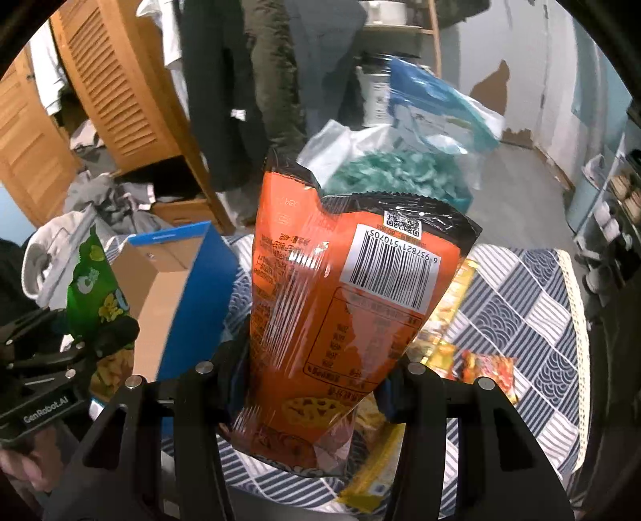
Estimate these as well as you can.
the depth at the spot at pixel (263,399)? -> 3.2 inches.
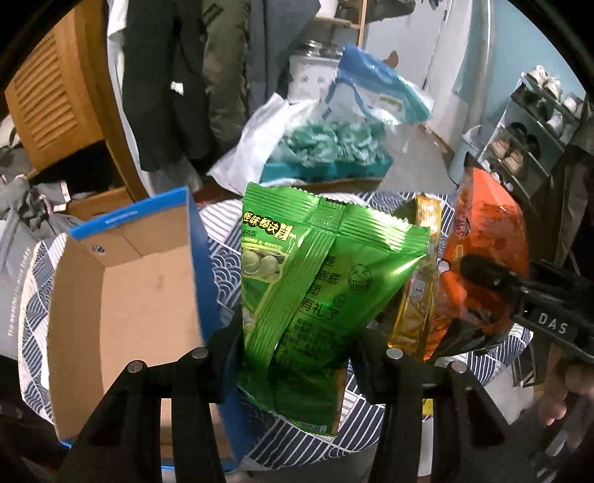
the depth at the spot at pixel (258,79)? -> 15.0 inches.
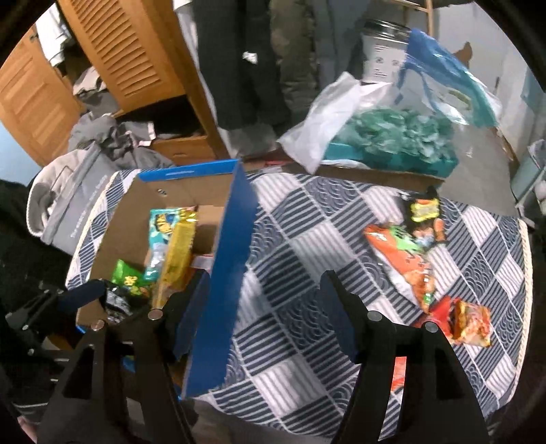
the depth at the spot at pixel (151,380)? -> 1.7 inches.
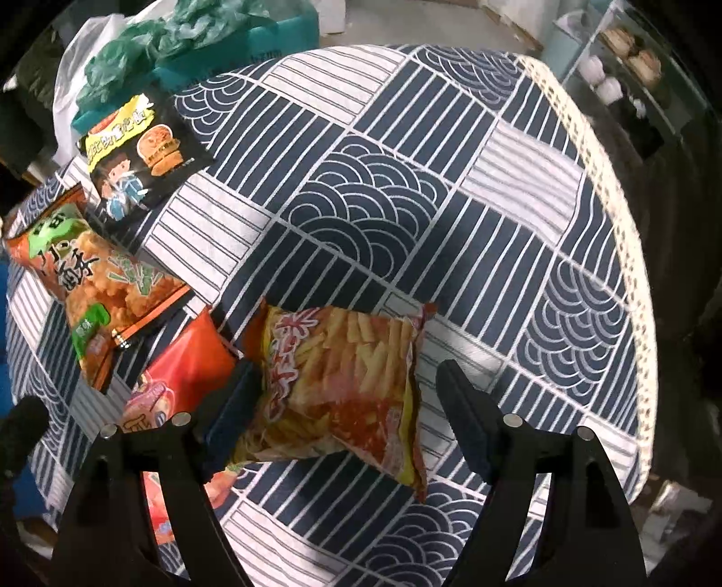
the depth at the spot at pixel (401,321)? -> 3.8 inches.
